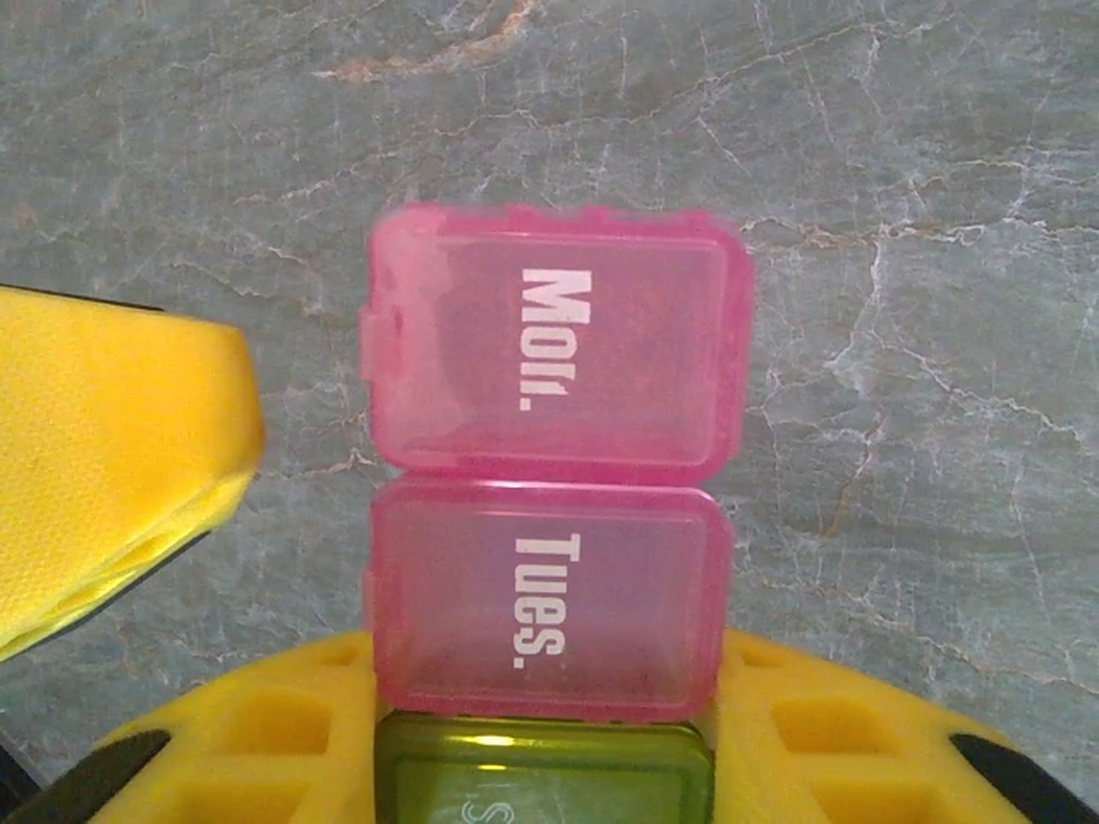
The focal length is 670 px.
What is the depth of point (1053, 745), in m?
0.178
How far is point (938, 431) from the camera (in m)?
0.191
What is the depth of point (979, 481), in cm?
18.7
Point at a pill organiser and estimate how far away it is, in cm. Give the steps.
Pixel: (543, 347)
Edge pixels: (362, 337), (748, 352)
Size in the image = sqrt((748 - 362)^2 + (352 - 337)^2) = 386 px
Real size ≈ 4.0 cm
Depth = focal length * real size / size in the image = 670 * 4.0 / 386 = 6.9 cm
